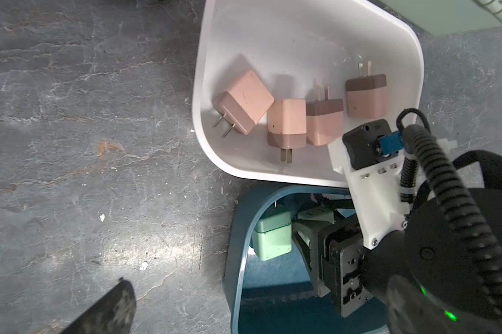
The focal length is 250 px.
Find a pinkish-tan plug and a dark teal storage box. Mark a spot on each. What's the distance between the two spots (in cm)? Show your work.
Pinkish-tan plug: at (287, 112), depth ≈ 24.2 cm
Dark teal storage box: at (285, 324), depth ≈ 27.6 cm
Gap in the image plane ≈ 21.5 cm
Depth gap = 27.6 − 24.2 = 3.4 cm
Distance = √(gap in the image plane² + depth gap²) = √(21.5² + 3.4²) = 21.8 cm
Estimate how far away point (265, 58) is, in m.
0.260
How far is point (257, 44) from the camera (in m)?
0.254
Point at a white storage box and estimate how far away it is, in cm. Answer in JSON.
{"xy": [287, 26], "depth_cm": 26.5}
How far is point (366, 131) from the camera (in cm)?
20.1
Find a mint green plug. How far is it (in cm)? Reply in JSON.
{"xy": [272, 229], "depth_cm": 26.8}
